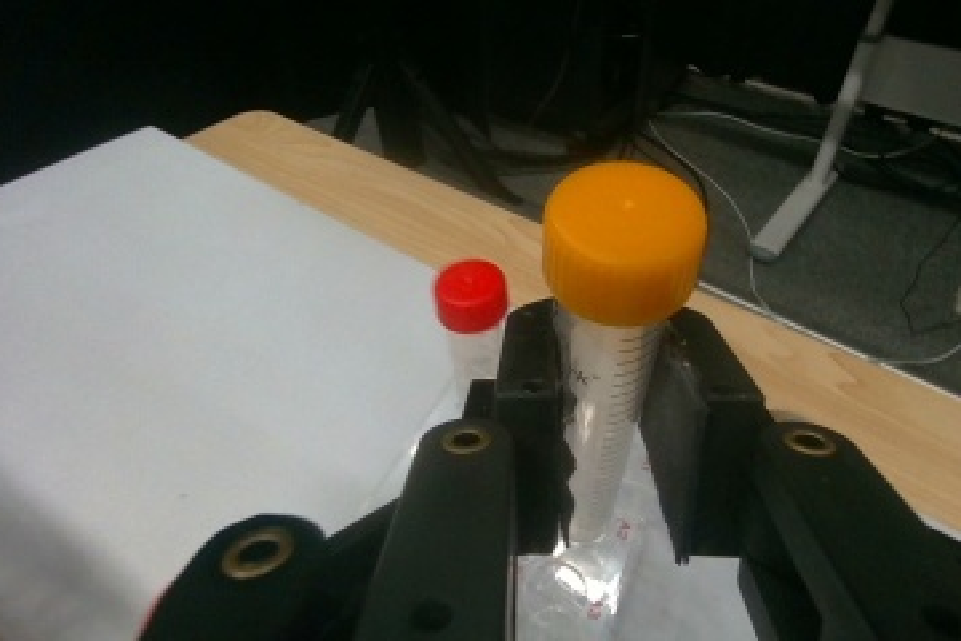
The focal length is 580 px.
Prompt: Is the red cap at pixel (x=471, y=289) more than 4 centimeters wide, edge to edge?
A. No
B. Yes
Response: A. No

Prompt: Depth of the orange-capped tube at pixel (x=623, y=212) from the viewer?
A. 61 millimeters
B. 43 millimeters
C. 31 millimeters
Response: A. 61 millimeters

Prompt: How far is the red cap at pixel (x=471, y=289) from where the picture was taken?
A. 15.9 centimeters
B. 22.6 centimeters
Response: A. 15.9 centimeters

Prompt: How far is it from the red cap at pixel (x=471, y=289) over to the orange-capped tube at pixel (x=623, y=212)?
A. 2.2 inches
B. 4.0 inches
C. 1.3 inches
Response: B. 4.0 inches

